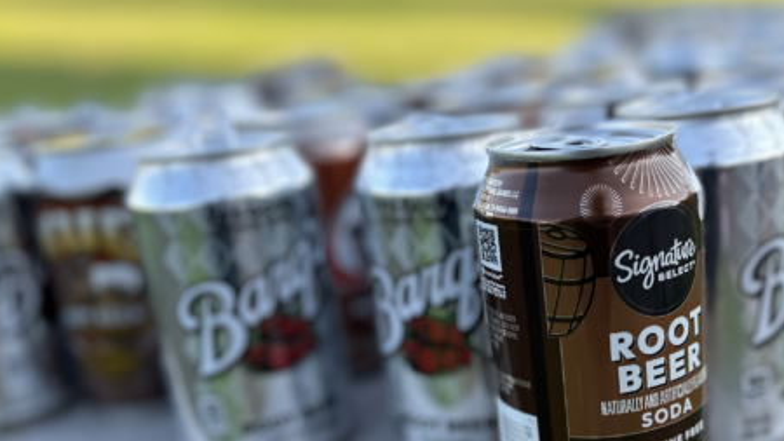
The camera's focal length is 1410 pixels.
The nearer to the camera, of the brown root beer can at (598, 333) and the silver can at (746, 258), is the brown root beer can.
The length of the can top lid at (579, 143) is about 5.3cm.
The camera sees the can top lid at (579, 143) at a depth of 40.4cm.
